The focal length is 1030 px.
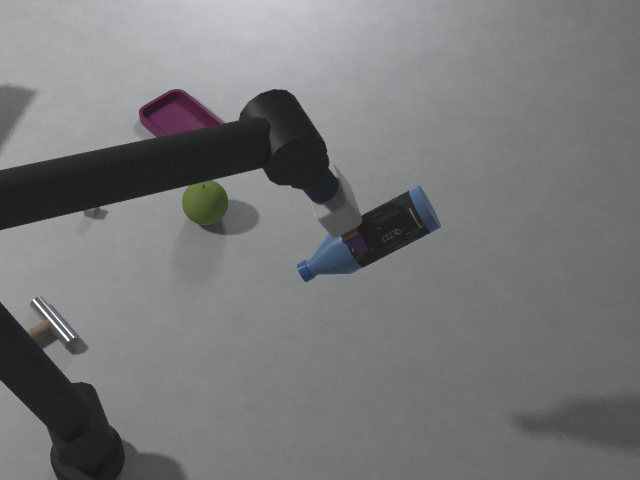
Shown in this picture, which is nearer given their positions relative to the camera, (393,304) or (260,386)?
(260,386)

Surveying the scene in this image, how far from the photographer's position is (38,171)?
1.119 m

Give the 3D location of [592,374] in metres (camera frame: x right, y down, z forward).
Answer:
(0.454, 0.224, 1.709)

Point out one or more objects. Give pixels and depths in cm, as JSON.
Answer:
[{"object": "hammer", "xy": [51, 325], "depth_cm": 171.6}]

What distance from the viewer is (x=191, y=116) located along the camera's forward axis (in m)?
2.063

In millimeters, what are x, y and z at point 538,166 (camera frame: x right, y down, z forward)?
(427, -144, 2004)

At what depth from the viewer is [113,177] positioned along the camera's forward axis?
1.153 meters

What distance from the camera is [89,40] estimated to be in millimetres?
2204

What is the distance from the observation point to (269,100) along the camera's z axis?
4.198 ft

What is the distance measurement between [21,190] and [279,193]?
2.879 feet

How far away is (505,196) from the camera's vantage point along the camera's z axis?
1.952 meters

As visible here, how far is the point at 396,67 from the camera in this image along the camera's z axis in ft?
7.132

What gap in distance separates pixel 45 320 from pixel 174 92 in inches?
23.22

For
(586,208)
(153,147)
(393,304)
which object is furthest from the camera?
(586,208)

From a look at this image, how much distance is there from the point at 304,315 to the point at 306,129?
0.579m

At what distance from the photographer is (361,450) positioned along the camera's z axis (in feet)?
5.287

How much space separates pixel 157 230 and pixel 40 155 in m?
0.306

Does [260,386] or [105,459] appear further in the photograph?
[260,386]
